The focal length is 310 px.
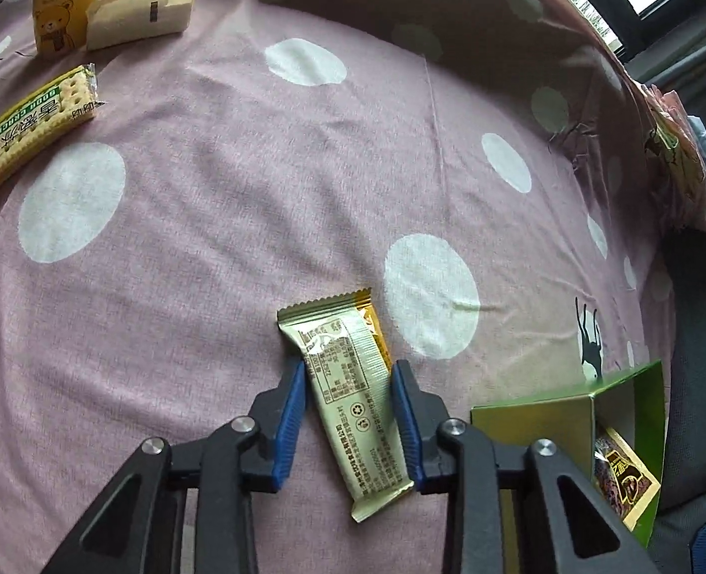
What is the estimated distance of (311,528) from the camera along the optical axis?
9.7 cm

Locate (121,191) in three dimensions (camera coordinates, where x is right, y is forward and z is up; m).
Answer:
(-0.109, 0.110, 0.046)

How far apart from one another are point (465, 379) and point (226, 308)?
0.12 metres

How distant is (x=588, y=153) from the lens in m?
0.32

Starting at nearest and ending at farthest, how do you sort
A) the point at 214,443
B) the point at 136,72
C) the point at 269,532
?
the point at 214,443
the point at 269,532
the point at 136,72

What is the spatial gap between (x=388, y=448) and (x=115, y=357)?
116 millimetres

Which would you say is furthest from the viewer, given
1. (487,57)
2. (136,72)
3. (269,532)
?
(487,57)

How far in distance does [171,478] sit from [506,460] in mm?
93

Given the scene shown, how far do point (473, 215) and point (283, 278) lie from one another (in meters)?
0.14

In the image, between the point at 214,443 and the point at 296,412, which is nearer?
the point at 214,443

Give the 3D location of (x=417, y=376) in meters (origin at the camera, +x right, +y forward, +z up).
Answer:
(0.031, 0.139, -0.043)

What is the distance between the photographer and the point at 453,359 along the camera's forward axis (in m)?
0.15

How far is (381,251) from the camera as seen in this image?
15.4 cm

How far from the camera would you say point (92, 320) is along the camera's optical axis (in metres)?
0.09

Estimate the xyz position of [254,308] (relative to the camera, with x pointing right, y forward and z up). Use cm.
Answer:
(-4.0, 12.0, -0.9)

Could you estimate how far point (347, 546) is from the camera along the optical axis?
0.323 ft

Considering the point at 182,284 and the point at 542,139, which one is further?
the point at 542,139

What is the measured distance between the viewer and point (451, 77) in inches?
10.74

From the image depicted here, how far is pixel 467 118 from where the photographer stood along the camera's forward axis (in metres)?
0.25

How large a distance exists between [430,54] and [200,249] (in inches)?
13.34

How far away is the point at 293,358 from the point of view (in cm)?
11.8

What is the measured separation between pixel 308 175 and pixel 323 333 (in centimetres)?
8.4

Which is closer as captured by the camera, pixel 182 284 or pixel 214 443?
pixel 214 443
